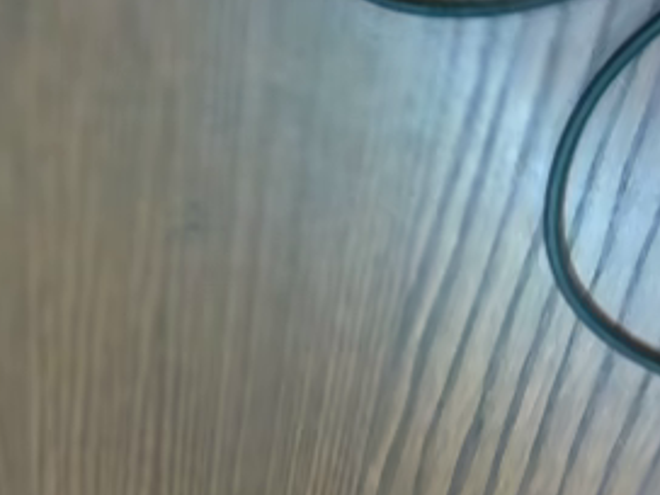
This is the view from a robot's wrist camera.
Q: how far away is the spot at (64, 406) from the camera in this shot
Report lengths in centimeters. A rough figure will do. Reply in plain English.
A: The distance from the camera to the spot at (64, 406) is 34 cm.
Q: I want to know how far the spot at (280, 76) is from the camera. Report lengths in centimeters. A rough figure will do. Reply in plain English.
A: The spot at (280, 76) appears at a camera distance of 24 cm.
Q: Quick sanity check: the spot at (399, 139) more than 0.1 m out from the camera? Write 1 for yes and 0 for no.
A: 1
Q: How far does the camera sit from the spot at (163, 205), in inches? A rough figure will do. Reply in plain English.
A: The camera is separated from the spot at (163, 205) by 11 in.
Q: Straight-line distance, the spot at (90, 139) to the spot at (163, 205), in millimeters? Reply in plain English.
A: In the real scene, the spot at (90, 139) and the spot at (163, 205) are separated by 37 mm, point to point.
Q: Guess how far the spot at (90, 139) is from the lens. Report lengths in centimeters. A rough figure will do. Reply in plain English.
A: The distance between the lens and the spot at (90, 139) is 28 cm.
